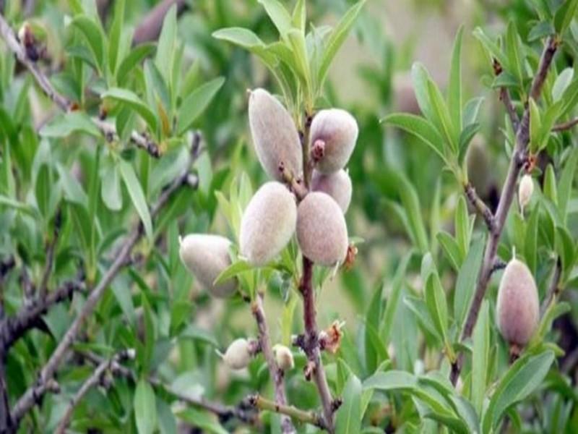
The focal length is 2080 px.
**Question:** Tell me how wide the unripe almond at (274, 135) is. In inches, please.
**Answer:** ~0.6 inches

**Question:** How long does the unripe almond at (274, 135) measure from end to end? In inches, please.
**Answer:** ~1.3 inches

**Question:** Estimate the distance from the camera to the unripe almond at (274, 135). In inches, please.
**Answer:** ~27.9 inches

**Question:** Can you measure the almond tree branch at (505, 201) to the leaf at (480, 356)? In inches, please.
**Answer:** ~2.3 inches

**Question:** How long does the almond tree branch at (505, 201) measure from end to end? In inches, please.
**Answer:** ~5.3 inches

